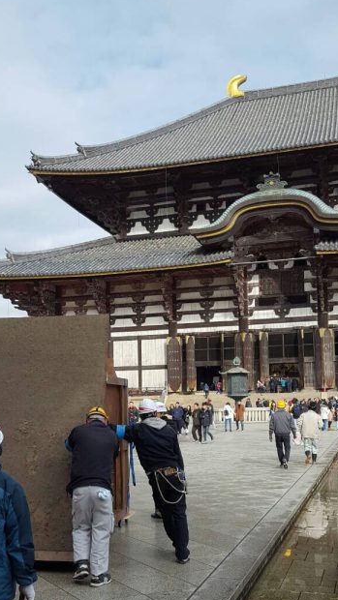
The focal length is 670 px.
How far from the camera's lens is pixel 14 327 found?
7026 millimetres

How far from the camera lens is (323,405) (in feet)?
92.4

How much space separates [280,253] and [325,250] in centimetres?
370

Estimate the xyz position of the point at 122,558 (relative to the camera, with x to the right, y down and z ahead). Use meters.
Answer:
(-0.47, 2.65, 6.70)

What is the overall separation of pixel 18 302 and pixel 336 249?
16478 millimetres

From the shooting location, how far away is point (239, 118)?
41645 millimetres

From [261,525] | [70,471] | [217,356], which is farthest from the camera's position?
[217,356]

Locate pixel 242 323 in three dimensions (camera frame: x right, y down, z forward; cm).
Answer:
(356, 117, 3303)

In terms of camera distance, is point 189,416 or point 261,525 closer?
point 261,525

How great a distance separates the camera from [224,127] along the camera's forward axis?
4077 centimetres

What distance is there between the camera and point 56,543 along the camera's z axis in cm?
623

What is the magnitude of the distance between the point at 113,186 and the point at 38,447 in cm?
3152

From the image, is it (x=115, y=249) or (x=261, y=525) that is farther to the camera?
(x=115, y=249)

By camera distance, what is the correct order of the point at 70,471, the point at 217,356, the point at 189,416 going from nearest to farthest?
the point at 70,471
the point at 189,416
the point at 217,356

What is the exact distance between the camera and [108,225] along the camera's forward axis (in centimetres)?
3874

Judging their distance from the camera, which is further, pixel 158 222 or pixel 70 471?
pixel 158 222

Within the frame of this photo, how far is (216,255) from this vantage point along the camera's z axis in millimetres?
31836

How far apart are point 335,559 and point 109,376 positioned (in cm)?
320

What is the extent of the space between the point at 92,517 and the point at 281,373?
28617mm

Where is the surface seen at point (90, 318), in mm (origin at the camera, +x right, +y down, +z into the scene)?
(-809, 195, 6917)

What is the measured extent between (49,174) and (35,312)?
285 inches

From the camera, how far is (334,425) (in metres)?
28.6

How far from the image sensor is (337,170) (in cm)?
3512
